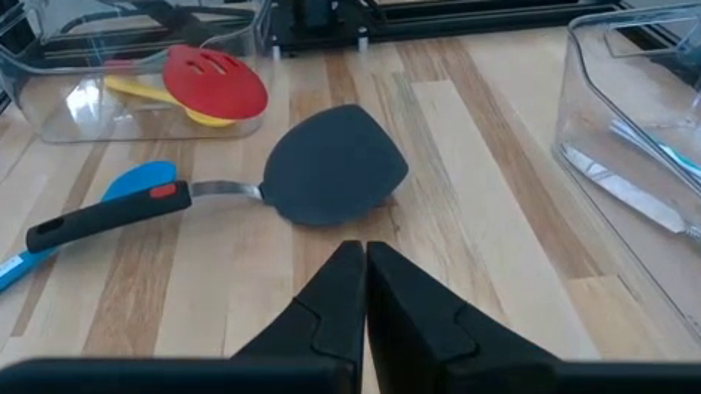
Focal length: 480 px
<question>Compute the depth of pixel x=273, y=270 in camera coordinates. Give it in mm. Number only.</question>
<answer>339</answer>
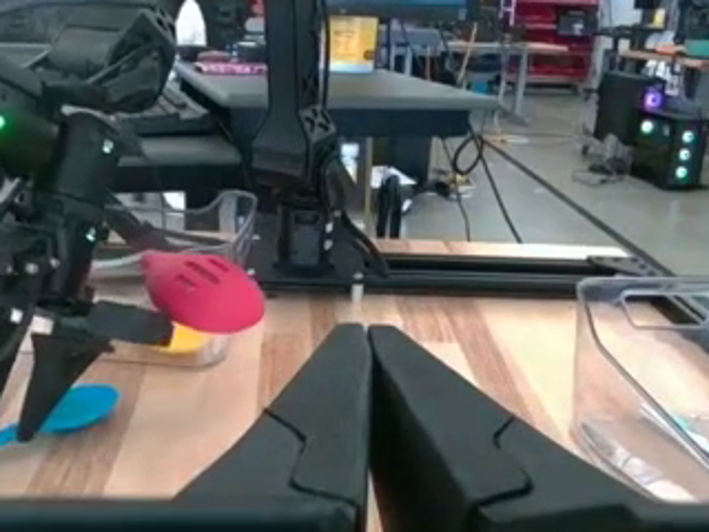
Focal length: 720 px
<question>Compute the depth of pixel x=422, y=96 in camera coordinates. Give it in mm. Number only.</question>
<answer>1136</answer>
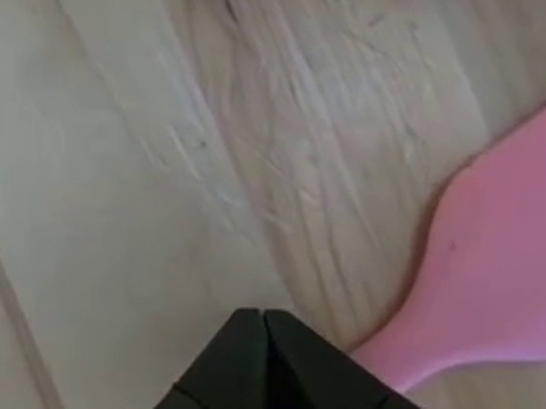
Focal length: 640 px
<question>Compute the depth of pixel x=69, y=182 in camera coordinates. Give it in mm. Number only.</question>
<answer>97</answer>
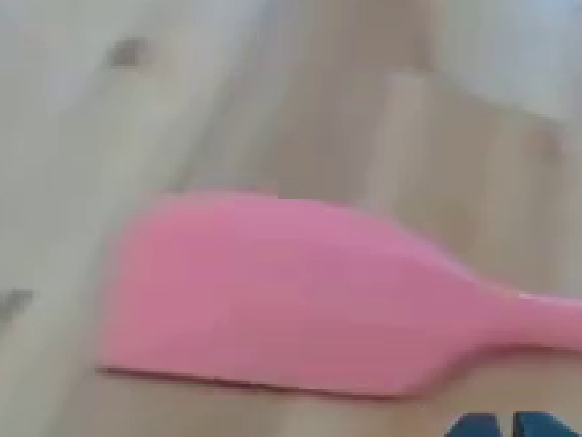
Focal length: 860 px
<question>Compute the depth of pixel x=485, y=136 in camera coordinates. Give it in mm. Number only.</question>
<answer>205</answer>
